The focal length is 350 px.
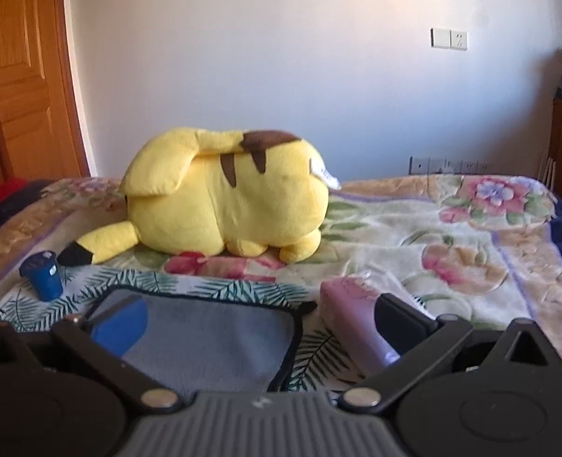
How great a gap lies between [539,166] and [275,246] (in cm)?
148.5

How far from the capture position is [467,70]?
121.0cm

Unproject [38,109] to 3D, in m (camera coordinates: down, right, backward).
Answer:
(-0.570, -1.171, -1.301)

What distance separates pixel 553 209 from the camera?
2.029ft

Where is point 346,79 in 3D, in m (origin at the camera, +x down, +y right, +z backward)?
(-0.626, 0.283, -1.348)

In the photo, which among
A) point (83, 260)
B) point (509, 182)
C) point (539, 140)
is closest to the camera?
point (83, 260)

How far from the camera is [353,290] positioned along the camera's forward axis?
384 mm

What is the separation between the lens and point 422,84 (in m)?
1.291

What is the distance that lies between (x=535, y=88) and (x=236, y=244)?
4.960 feet

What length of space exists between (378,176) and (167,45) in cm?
115.9

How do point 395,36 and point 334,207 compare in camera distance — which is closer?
point 334,207

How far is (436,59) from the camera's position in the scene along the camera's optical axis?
122.4 centimetres

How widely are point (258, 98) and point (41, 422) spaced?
5.062 feet

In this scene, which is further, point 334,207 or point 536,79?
point 536,79

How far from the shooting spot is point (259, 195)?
21.74 inches

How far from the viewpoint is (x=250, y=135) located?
559 mm

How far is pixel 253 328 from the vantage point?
1.333ft
